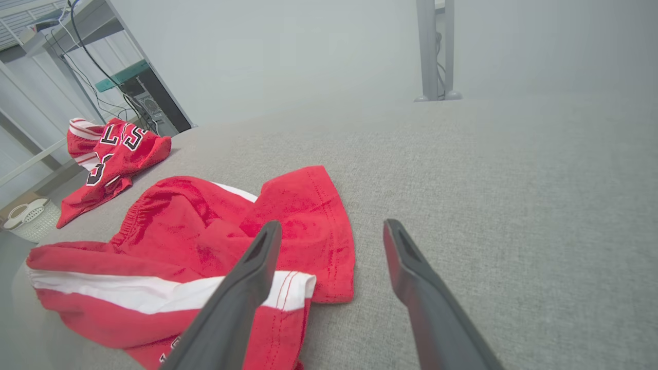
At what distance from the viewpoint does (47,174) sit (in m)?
1.838

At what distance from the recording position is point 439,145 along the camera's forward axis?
274 millimetres

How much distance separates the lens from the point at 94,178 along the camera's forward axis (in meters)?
0.416

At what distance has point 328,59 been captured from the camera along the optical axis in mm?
704

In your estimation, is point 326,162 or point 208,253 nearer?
point 208,253

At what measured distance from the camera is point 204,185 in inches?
11.54

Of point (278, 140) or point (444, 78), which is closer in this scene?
point (278, 140)

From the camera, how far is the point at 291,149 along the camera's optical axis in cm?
36.0

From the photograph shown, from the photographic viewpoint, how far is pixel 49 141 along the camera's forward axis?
72.15 inches

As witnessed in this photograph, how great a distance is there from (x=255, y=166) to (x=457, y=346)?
0.322 meters

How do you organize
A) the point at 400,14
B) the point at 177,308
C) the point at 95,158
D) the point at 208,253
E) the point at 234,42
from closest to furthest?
the point at 177,308
the point at 208,253
the point at 95,158
the point at 400,14
the point at 234,42

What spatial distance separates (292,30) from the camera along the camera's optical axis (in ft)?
2.229

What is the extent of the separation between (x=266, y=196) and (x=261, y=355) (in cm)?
12.8

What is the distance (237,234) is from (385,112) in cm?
26.7

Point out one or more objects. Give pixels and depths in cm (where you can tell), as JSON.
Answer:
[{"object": "white basket", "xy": [31, 218]}, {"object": "garment", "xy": [205, 246], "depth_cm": 21.7}]

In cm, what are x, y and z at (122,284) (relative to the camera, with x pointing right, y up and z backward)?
(-17.6, -8.6, -21.3)

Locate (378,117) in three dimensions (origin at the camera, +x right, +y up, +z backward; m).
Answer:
(0.071, 0.096, -0.366)

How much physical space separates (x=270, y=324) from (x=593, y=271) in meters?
0.194
